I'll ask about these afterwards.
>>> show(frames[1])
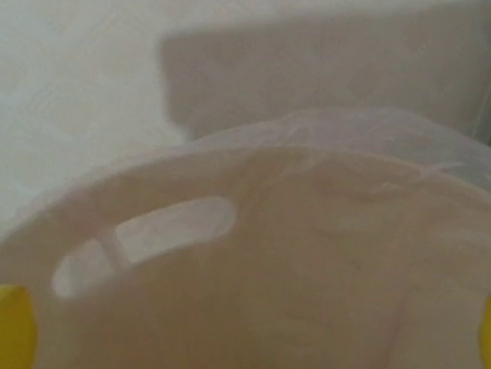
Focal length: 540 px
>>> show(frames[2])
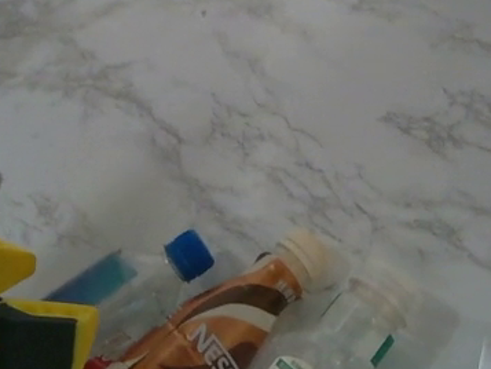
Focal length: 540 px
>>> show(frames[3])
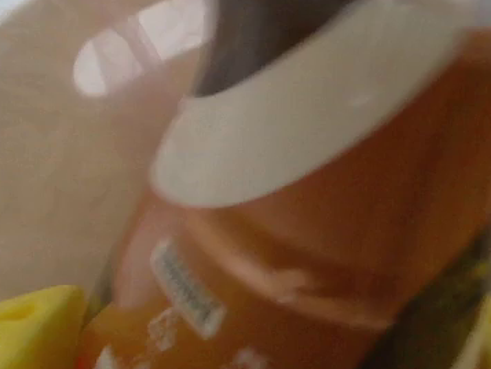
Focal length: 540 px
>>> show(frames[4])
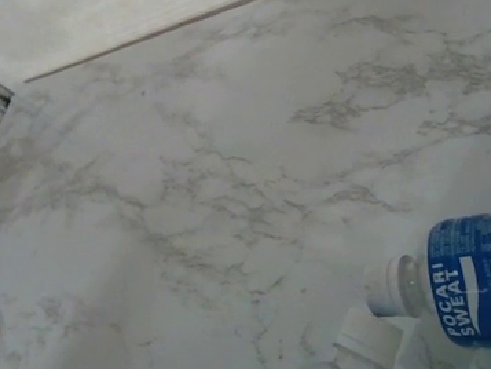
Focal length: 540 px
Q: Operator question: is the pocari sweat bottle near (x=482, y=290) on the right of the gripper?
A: yes
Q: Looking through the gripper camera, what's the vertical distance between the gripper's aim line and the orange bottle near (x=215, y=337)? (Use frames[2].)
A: Offset is 17.2 cm down.
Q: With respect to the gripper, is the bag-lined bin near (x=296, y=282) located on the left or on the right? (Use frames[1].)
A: I'd say right.
